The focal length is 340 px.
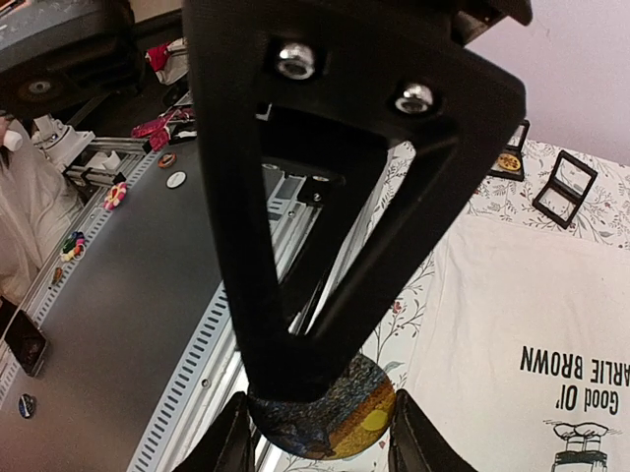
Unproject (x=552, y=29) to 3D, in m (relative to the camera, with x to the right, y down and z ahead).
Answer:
(0.400, -0.349, 0.396)

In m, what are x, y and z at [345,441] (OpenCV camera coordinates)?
(0.009, 0.062, 0.088)

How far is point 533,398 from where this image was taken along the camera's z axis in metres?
0.295

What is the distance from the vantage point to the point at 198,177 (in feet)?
2.015

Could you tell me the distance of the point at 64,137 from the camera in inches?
28.46

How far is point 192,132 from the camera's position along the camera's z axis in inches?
26.55

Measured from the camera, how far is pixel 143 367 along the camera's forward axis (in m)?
0.400

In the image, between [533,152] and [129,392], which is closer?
[129,392]

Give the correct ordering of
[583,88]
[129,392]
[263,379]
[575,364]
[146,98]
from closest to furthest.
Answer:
1. [263,379]
2. [575,364]
3. [129,392]
4. [583,88]
5. [146,98]

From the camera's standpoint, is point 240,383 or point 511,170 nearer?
point 240,383

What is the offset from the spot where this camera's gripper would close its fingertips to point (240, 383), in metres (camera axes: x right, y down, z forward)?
(-0.093, 0.126, 0.279)

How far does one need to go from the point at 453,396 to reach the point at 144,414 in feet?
1.260

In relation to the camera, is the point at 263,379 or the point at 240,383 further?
the point at 240,383

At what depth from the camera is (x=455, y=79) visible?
4.9 centimetres

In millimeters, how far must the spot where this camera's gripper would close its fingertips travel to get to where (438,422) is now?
291

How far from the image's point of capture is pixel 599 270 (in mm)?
360

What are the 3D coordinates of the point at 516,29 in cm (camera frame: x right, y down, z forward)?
(34.3, -35.4, 43.1)

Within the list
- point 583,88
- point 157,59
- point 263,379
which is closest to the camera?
point 263,379

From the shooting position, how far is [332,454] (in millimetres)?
90

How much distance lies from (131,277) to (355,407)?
520 mm

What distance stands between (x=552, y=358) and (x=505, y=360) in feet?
0.214

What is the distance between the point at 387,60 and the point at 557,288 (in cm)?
45.2

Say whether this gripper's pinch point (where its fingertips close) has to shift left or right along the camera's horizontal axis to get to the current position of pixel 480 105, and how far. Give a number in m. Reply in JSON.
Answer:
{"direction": "right", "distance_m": 0.028}

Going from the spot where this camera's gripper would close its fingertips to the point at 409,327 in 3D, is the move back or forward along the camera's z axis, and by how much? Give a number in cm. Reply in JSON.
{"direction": "forward", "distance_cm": 28.7}

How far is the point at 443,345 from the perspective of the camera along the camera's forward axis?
35.7cm

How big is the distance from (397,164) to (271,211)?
222 millimetres

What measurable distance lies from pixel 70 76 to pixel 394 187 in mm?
481
